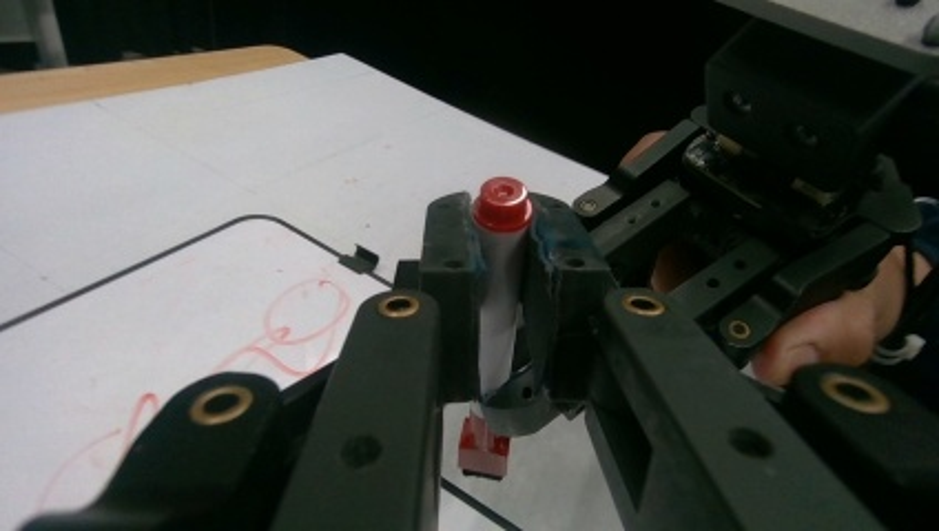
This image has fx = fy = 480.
What would you say the width of the red cap at pixel (503, 204) is, in mm? Just the number. -> 12
Estimate depth: the small whiteboard at pixel (240, 304). (in mm) Just the number. -> 233
Camera-to-red cap at pixel (503, 204) range, in mm? Just the number. -> 101
